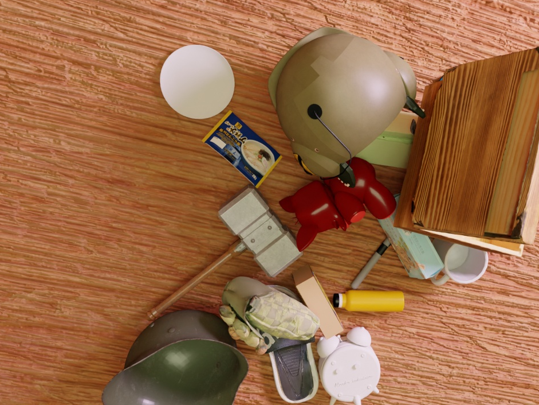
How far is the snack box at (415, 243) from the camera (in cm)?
104.9
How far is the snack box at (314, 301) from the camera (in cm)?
104.8
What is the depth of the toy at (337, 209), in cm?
99.4
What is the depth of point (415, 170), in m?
1.04
